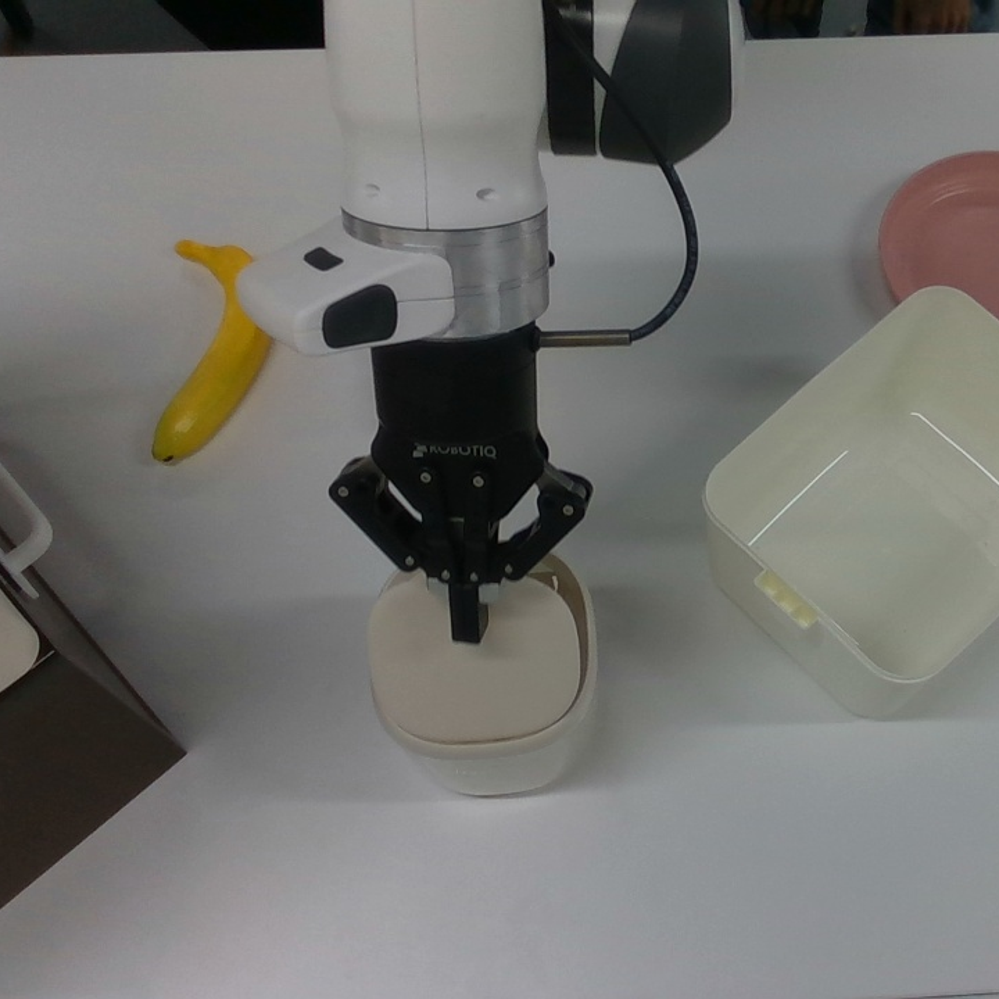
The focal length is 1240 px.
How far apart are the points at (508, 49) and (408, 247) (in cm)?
8.7
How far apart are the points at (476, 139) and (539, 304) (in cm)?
8.2
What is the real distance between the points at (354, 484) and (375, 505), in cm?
1.5
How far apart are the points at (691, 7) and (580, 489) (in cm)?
22.5
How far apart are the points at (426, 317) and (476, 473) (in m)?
0.095
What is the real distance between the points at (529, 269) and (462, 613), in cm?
19.3
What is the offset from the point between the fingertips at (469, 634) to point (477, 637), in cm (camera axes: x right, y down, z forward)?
0.6, 0.0, -1.1
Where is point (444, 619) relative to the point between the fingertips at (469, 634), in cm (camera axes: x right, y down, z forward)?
-1.1, -0.9, -1.1
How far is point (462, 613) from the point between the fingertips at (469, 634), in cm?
2.0
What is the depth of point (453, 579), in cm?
61.7
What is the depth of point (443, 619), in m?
0.636
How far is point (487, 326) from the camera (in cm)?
52.4
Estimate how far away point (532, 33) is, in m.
0.486
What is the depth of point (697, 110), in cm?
56.4
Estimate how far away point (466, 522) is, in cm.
59.4
